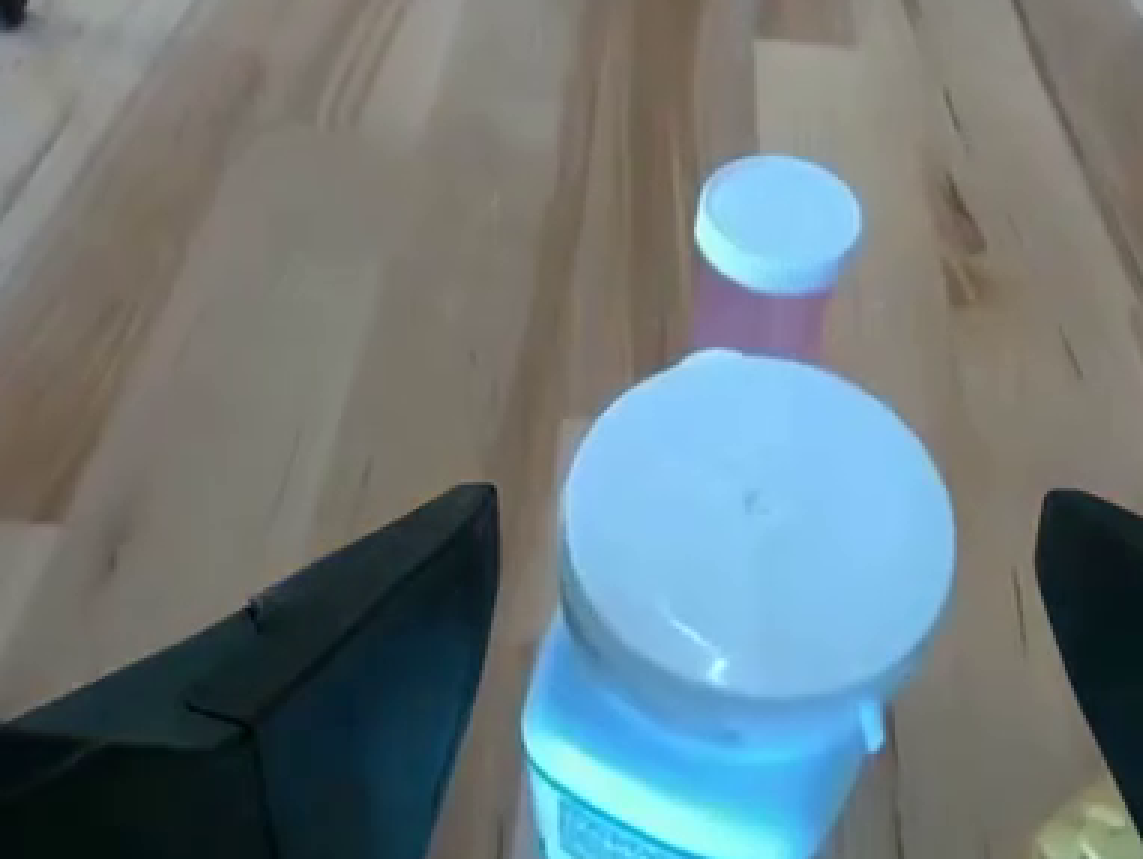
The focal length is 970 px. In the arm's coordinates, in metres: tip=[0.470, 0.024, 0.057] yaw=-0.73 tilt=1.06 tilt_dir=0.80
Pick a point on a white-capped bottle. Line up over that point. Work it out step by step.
White-capped bottle: pixel (740, 615)
Going straight down, the gripper lands at: (790, 536)
Gap right in the picture ~ -0.008 m
Gap up in the picture ~ -0.019 m
Picture right, in the arm's axes = (cos(yaw), sin(yaw)) = (cos(-0.73), sin(-0.73)) = (0.745, -0.667)
Picture up, in the arm's axes = (-sin(yaw), cos(yaw)) = (0.667, 0.745)
Move = gap right * picture right + gap up * picture up = -0.008 * (0.745, -0.667) + (-0.019) * (0.667, 0.745) = (-0.019, -0.009) m
Target = tip + move = (0.470, 0.024) + (-0.019, -0.009) = (0.451, 0.015) m
Length of the move = sqrt((-0.019)**2 + (-0.009)**2) = 0.021 m
Lined up already (within 0.02 m)? 0.021 >= 0.02, so no
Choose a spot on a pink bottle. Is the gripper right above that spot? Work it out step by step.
Pink bottle: pixel (773, 255)
Going straight down, the gripper lands at: (790, 536)
Gap right in the picture ~ 0.001 m
Gap up in the picture ~ 0.054 m
Picture right, in the arm's axes = (cos(yaw), sin(yaw)) = (cos(-0.73), sin(-0.73)) = (0.745, -0.667)
Picture up, in the arm's axes = (-sin(yaw), cos(yaw)) = (0.667, 0.745)
Move = gap right * picture right + gap up * picture up = 0.001 * (0.745, -0.667) + 0.054 * (0.667, 0.745) = (0.037, 0.040) m
Target = tip + move = (0.470, 0.024) + (0.037, 0.040) = (0.507, 0.064) m
Length of the move = sqrt(0.037**2 + 0.040**2) = 0.054 m
Lined up (within 0.02 m)? 0.054 >= 0.02, so no
